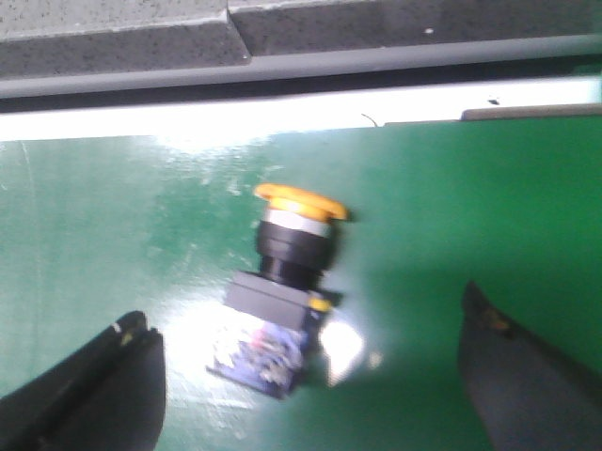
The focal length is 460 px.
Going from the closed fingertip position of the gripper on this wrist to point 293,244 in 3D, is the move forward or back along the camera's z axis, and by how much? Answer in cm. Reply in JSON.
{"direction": "forward", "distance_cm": 6.0}

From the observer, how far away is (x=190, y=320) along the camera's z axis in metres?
0.207

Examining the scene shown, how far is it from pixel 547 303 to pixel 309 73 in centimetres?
16.9

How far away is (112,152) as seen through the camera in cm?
23.1

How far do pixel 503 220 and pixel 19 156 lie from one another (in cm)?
23.5

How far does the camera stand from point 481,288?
0.187 m

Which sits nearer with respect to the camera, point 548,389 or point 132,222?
point 548,389

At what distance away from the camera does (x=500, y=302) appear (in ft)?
0.607

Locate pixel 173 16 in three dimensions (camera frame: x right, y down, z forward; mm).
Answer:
(-58, -92, 217)

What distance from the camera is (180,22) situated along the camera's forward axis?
8.51 inches

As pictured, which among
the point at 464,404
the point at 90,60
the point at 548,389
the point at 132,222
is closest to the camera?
the point at 548,389

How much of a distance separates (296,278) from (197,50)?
13.2cm

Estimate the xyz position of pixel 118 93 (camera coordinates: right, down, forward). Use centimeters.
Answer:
(-11.2, -7.5, 28.9)

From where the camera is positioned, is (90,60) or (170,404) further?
(90,60)

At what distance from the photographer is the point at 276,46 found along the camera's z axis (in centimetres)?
23.8

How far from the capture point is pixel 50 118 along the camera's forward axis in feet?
0.959

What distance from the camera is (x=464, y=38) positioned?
0.226m

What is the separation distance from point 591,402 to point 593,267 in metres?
0.132

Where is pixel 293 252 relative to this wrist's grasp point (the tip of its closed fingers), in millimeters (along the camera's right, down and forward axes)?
(-5, -18, 60)

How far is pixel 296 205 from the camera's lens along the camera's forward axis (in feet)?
0.584

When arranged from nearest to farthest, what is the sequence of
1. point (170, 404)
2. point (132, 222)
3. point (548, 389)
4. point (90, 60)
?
point (548, 389) < point (170, 404) < point (132, 222) < point (90, 60)

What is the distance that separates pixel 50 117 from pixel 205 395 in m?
0.203

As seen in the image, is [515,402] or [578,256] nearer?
[515,402]

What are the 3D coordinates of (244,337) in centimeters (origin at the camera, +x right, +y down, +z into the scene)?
(-2.0, 4.6, 17.2)

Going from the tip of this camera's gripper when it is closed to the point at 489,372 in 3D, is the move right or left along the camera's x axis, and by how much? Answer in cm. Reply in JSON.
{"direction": "right", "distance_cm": 3.8}

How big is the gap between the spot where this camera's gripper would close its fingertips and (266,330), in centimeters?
5.7

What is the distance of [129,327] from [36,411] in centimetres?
3.0
